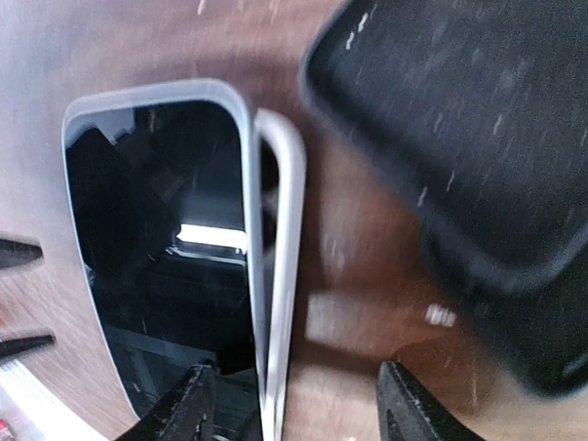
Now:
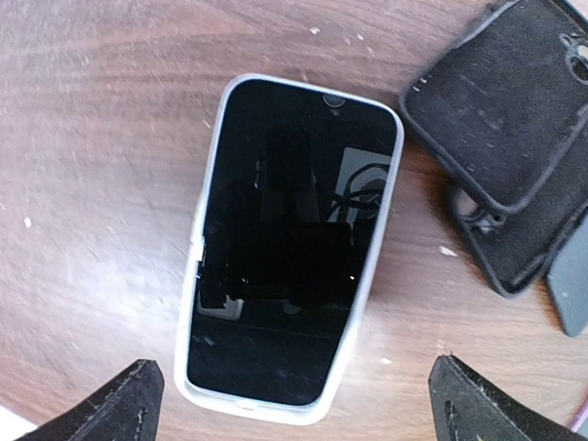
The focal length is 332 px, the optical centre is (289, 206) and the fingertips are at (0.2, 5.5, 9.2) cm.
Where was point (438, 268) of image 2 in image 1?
[426, 343]
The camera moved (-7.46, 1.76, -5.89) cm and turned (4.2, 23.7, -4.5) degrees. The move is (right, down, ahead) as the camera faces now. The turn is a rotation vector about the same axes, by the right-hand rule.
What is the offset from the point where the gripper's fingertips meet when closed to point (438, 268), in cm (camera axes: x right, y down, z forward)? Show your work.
Same point in image 1: (426, 343)
Lens distortion: large, but it mostly cancels out here
Without the rotation = (426, 343) rotated by (-4.2, -23.7, 4.5) degrees = (272, 366)
Shift in x = 272 - 438 = -166 px
Pixels from centre = 272 - 289 = -17 px
Depth = (focal length × move right - pixels from centre × move ahead) / shift = (332 × (-7.46) - (-17) × (-5.89)) / (-166) = (-2476.72 - 100.13) / (-166) = -2576.85 / (-166) = 15.5 cm
Right of the camera ≈ 7.6 cm
Down from the camera ≈ 3.2 cm
From the fingertips = (right, down, depth) - fingertips = (7.6, 3.2, 15.5) - (0.2, 5.5, 9.2) = (7.4, -2.3, 6.3) cm
If I closed now, would that point be between the fingertips? no
